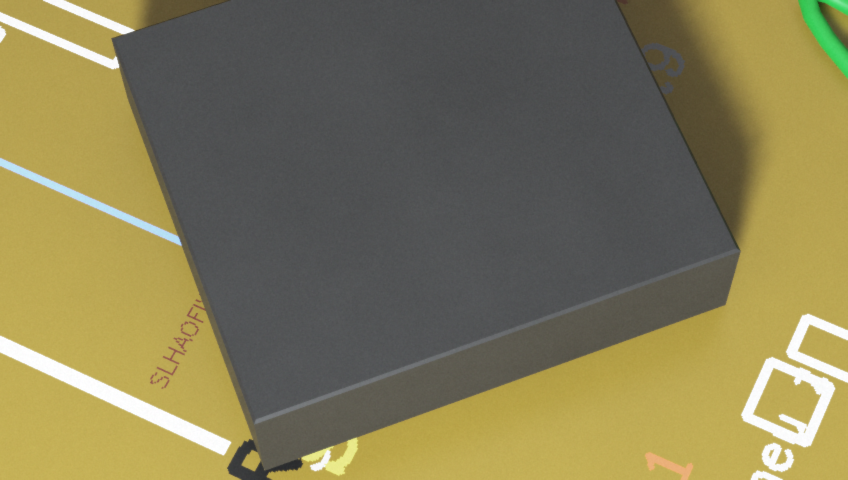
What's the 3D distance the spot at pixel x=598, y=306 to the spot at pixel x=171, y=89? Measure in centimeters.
12.4
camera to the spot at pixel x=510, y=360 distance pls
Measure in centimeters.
54.2
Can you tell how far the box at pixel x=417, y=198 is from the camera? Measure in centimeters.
54.1
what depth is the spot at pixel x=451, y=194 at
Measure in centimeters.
54.2
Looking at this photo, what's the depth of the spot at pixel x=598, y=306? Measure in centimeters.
53.2
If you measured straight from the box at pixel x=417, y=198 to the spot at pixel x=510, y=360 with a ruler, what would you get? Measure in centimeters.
4.7
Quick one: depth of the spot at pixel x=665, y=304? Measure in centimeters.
54.7
